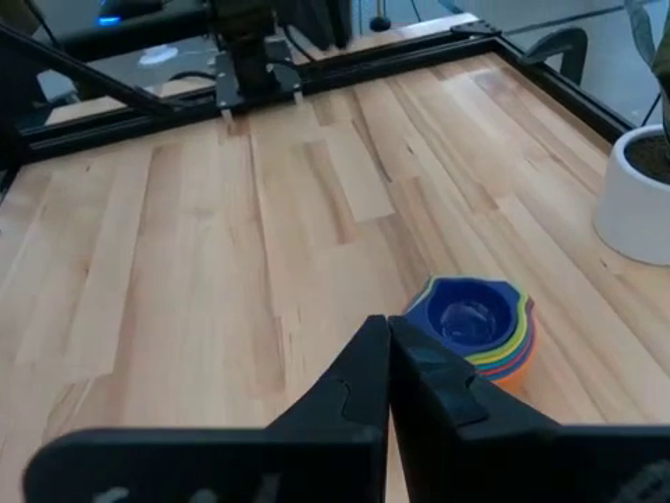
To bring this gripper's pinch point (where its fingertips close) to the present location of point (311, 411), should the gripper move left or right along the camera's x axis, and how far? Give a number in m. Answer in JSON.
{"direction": "left", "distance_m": 0.017}

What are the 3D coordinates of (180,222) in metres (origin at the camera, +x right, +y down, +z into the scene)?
(-0.169, -0.031, 0.502)

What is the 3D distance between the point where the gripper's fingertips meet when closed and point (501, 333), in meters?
0.178

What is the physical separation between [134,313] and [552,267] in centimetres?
36.9

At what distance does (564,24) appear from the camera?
2903mm

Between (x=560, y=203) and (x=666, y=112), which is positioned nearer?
(x=666, y=112)

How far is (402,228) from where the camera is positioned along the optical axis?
44.0 cm

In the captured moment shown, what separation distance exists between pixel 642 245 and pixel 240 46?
544 mm

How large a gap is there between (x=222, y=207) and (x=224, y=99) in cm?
22.5

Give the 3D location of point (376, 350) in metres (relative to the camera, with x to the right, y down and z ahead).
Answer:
(0.008, 0.018, 0.084)

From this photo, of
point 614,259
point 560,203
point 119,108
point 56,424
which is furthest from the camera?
point 119,108

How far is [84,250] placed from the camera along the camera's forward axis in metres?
0.492

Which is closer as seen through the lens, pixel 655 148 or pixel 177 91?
pixel 655 148

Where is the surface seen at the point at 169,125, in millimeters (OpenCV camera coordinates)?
(-240, -184, 667)

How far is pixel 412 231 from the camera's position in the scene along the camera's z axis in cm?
43.5

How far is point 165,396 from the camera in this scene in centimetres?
34.6

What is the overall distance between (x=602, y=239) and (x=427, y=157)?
0.678 feet

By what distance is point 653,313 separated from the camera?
33.2 cm

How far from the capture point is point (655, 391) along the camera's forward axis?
29.1 centimetres

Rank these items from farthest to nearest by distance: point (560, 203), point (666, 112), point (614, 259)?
point (560, 203) → point (614, 259) → point (666, 112)

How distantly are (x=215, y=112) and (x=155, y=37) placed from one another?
369 mm

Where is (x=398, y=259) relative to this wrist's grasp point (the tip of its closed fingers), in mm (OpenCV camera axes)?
(44, -12, 303)

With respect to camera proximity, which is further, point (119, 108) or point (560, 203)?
point (119, 108)

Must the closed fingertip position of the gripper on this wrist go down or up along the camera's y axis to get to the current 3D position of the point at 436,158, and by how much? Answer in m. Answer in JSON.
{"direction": "up", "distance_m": 0.125}

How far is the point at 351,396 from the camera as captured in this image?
66 millimetres

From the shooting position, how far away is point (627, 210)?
0.352 meters

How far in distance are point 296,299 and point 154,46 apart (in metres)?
0.775
